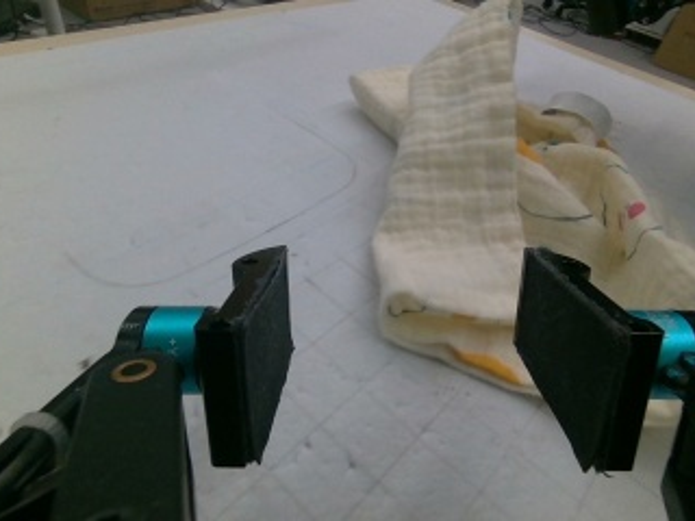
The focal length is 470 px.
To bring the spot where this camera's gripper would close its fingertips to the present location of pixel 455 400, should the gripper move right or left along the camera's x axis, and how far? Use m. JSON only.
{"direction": "right", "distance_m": 0.024}

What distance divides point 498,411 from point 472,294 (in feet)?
0.14

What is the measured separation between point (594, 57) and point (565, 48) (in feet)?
0.10

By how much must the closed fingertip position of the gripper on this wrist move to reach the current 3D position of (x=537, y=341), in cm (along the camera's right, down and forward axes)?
(2.5, 0.9, -2.1)

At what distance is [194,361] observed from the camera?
76mm

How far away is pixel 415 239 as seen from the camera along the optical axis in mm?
196

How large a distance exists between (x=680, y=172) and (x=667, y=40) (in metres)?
2.89

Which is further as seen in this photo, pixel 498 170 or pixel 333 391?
pixel 498 170

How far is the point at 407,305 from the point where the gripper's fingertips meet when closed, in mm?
61

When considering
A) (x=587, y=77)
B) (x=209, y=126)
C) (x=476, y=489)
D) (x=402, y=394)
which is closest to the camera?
(x=476, y=489)

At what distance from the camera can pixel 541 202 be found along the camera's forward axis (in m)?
0.20

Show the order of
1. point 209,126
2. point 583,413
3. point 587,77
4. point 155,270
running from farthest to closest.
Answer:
point 587,77, point 209,126, point 155,270, point 583,413

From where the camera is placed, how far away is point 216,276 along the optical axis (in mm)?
186

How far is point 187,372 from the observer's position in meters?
0.08

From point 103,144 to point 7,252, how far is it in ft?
0.27

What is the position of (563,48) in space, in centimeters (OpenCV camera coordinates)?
(22.0, -21.6, 47.2)

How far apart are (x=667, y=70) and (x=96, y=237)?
3.17 m

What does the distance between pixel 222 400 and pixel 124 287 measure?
0.402 ft

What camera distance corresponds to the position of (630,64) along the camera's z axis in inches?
99.70

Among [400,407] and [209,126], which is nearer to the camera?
[400,407]

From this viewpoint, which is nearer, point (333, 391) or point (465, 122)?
point (333, 391)

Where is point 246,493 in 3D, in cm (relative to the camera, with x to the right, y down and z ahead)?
(-2.8, 6.4, 13.0)

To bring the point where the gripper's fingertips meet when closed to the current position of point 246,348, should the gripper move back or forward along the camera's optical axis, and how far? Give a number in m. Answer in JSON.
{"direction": "back", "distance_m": 0.041}

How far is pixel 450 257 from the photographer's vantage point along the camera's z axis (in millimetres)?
191

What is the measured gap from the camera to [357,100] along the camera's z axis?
0.981 feet

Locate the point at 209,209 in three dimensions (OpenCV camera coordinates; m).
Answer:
(-0.062, -0.023, 0.215)

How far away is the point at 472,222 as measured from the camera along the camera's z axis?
196 mm
